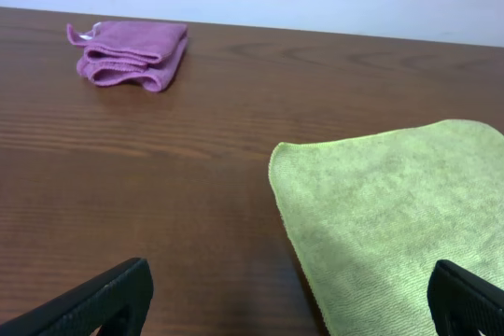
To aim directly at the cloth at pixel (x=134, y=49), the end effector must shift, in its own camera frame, up.
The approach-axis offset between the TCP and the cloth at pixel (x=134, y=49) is 321 mm.
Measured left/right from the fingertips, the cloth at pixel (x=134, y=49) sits 186 mm to the left.
